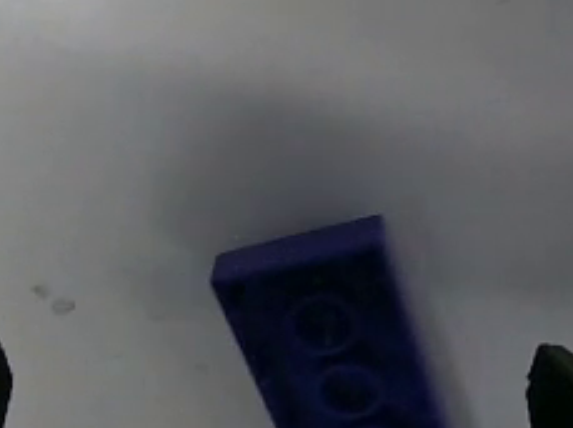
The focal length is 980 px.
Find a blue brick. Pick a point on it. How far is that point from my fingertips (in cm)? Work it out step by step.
Where the fingertips would meet: at (262, 358), depth: about 14.9 cm
Blue brick: at (314, 309), depth: about 17.7 cm
Forward = object depth - fingertip depth = 17.7 - 14.9 = 2.8 cm
Right of the fingertips: about 0.8 cm
Down from the fingertips: about -0.6 cm
Straight-line distance = sqrt(forward^2 + right^2 + down^2) = sqrt(2.8^2 + 0.8^2 + (-0.6)^2) = 3.0 cm
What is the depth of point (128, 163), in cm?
17.4
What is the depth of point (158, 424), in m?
0.205
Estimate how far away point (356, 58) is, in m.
0.161
